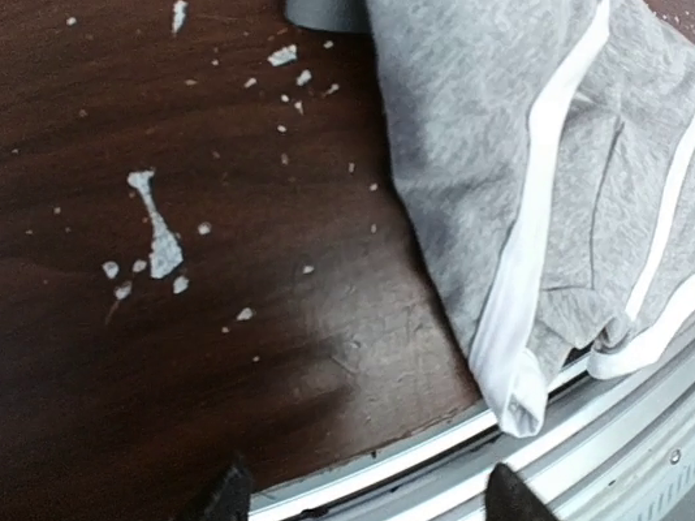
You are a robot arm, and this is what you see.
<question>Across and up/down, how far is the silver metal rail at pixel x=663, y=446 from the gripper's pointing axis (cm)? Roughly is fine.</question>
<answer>Go 18 centimetres to the right and 10 centimetres down.</answer>
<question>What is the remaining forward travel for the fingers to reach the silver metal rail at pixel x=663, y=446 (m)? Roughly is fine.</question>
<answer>Still 0.08 metres.</answer>
